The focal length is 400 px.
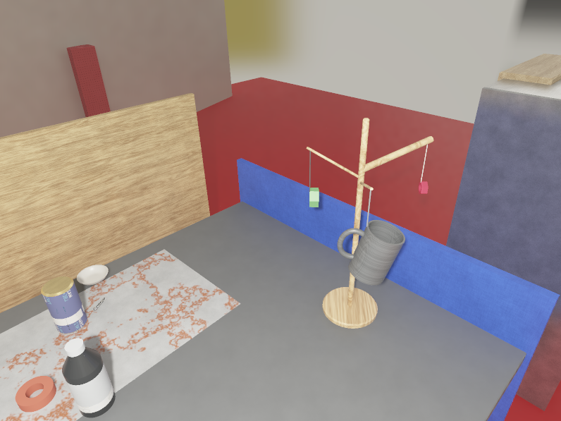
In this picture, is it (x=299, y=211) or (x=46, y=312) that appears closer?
(x=46, y=312)

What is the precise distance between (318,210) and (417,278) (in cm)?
33.1

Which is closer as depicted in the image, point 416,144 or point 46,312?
point 416,144

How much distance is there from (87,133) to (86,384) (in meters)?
0.802

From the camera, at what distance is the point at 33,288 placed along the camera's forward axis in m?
1.291

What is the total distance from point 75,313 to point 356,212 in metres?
0.670

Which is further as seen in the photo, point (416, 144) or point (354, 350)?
point (354, 350)

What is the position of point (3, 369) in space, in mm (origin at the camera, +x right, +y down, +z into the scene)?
(-584, 336, 845)

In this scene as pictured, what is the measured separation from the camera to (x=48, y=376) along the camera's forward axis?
31.68 inches

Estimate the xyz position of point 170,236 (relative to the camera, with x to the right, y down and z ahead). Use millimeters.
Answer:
(-344, 82, 1260)

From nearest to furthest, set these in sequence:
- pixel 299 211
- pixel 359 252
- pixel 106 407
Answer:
1. pixel 359 252
2. pixel 106 407
3. pixel 299 211

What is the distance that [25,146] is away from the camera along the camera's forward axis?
44.53 inches

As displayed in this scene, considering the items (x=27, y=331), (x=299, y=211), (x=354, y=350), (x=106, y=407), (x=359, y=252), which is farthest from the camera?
(x=299, y=211)

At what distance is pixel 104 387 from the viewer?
0.739m

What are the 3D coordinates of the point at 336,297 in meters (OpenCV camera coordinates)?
(0.138, 0.215, 0.987)

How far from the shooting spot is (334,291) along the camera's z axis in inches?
39.62

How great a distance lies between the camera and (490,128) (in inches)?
52.65

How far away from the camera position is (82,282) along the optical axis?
1066 millimetres

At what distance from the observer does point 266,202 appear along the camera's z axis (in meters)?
1.337

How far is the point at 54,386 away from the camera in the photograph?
0.794 m

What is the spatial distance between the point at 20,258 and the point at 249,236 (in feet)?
2.310

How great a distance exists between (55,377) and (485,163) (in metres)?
1.401

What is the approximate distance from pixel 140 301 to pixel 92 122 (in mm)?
594
